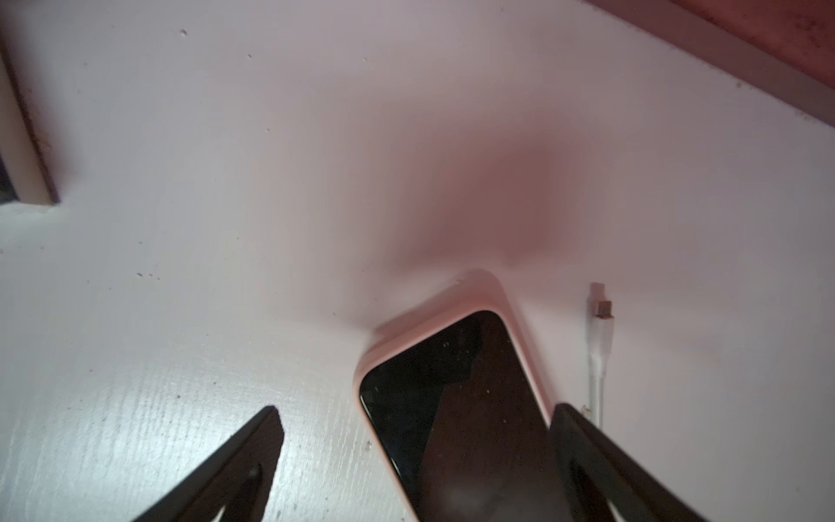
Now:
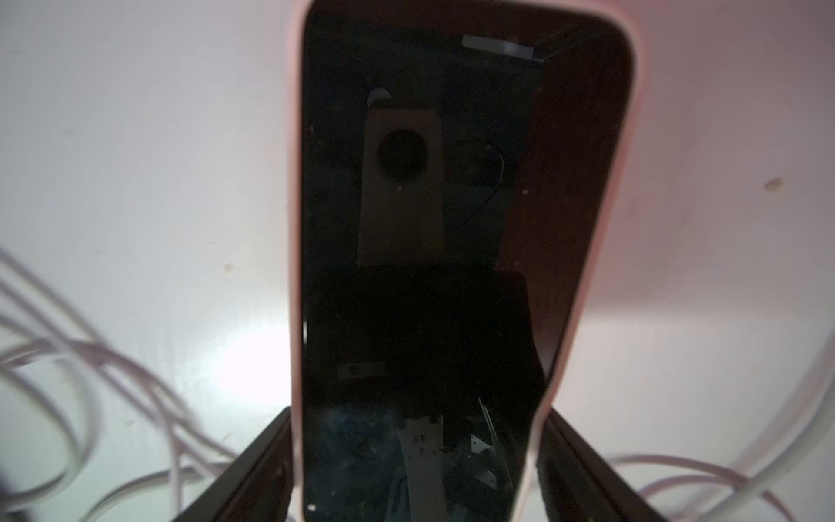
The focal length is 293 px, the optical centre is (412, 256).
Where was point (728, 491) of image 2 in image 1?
out of view
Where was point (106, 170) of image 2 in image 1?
out of view
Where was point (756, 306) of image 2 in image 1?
out of view
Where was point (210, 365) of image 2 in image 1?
out of view
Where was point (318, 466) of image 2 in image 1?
out of view
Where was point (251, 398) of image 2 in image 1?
out of view
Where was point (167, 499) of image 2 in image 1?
out of view
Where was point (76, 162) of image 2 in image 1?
out of view
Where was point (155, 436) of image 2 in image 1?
out of view
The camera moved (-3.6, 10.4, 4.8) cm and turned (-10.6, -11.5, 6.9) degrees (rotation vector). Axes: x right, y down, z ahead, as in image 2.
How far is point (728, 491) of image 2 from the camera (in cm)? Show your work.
In image 1: out of view, so can't triangulate
Depth by eye ~ 13.9 cm
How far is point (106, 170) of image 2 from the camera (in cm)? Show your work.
In image 1: out of view, so can't triangulate
Depth by eye ~ 11.4 cm
